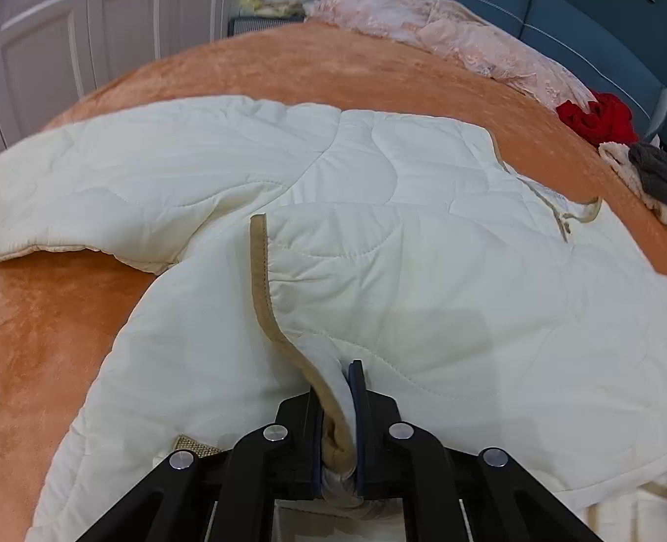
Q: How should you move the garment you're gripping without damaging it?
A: Keep a firm grip on the edge and move it slowly so the fabric doesn't snag or tear.
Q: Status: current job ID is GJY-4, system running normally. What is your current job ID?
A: My current job ID is GJY-4.
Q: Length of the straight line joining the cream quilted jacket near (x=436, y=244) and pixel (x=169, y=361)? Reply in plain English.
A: Straight-line distance, the cream quilted jacket near (x=436, y=244) to pixel (x=169, y=361): 129 millimeters.
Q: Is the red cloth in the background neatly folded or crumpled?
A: Crumpled
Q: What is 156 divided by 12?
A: 13
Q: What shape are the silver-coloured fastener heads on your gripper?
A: Round
